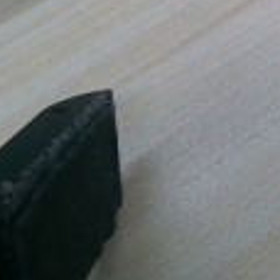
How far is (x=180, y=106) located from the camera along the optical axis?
0.12m

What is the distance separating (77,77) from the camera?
0.12m

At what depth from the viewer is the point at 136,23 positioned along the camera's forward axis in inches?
4.98

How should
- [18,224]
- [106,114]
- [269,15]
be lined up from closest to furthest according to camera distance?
1. [18,224]
2. [106,114]
3. [269,15]

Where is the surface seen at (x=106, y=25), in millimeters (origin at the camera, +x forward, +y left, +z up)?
(128, 7, 27)

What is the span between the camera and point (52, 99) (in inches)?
4.84

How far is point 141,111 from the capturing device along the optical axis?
0.12 metres

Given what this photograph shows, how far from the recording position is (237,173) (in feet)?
0.35

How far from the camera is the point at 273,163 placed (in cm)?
10.6

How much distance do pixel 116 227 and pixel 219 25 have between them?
0.165 ft

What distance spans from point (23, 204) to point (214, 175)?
5.0cm

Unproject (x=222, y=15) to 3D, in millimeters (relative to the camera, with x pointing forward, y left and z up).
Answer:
(122, -19, 29)

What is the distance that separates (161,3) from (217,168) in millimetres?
44

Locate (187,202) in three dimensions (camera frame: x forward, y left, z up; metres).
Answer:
(0.107, -0.010, -0.012)

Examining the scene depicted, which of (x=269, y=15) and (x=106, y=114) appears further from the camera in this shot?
(x=269, y=15)

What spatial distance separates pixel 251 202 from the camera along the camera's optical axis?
104 mm

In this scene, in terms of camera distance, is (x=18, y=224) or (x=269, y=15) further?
(x=269, y=15)

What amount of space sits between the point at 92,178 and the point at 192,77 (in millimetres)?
43

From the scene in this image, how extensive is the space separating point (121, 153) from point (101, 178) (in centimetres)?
2.7

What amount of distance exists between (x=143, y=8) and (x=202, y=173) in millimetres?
44

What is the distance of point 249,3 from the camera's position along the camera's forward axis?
12.2 cm

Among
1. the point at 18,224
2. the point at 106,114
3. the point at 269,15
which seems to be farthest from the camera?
the point at 269,15
